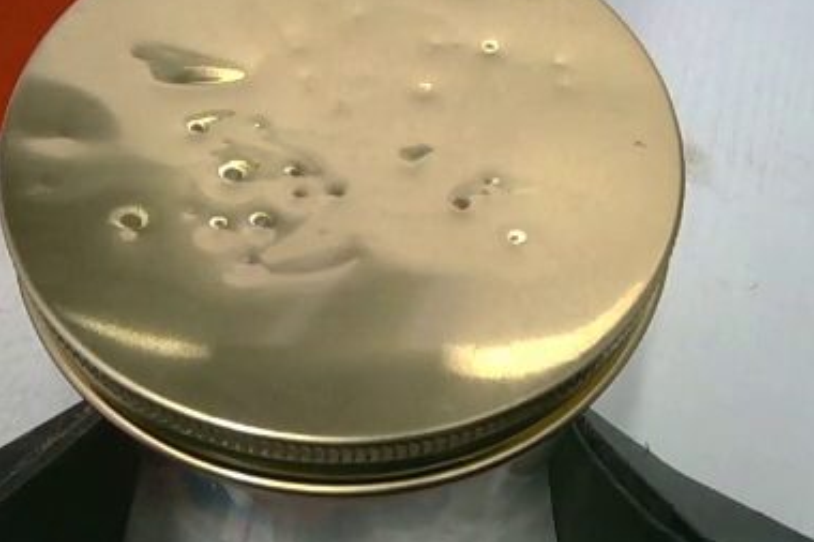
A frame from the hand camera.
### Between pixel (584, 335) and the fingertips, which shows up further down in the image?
the fingertips

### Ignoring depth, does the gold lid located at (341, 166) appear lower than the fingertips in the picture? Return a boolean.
false

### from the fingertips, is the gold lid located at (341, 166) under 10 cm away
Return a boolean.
true

